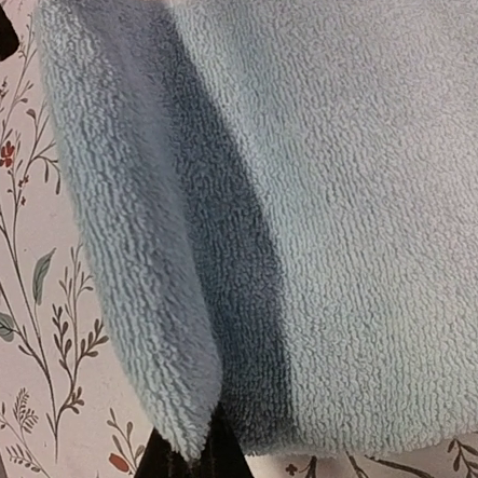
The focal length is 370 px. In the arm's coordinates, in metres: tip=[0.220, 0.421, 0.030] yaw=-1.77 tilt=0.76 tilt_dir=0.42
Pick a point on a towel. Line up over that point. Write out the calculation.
Towel: pixel (296, 148)
Going straight down, the gripper lands at: (203, 409)
Gap right in the image: about 0.031 m
Gap up in the image: about 0.073 m
Image right, in the arm's axes = (cos(yaw), sin(yaw)) = (cos(-1.77), sin(-1.77)) = (-0.198, -0.980)
Image up, in the arm's axes = (-sin(yaw), cos(yaw)) = (0.980, -0.198)
Move = gap right * image right + gap up * image up = 0.031 * (-0.198, -0.980) + 0.073 * (0.980, -0.198) = (0.065, -0.045) m
Goal = tip + move = (0.220, 0.421) + (0.065, -0.045) = (0.285, 0.376) m
Length of the move = sqrt(0.065^2 + (-0.045)^2) = 0.079 m
Lined up to begin with (within 0.02 m)? 0.079 >= 0.02, so no
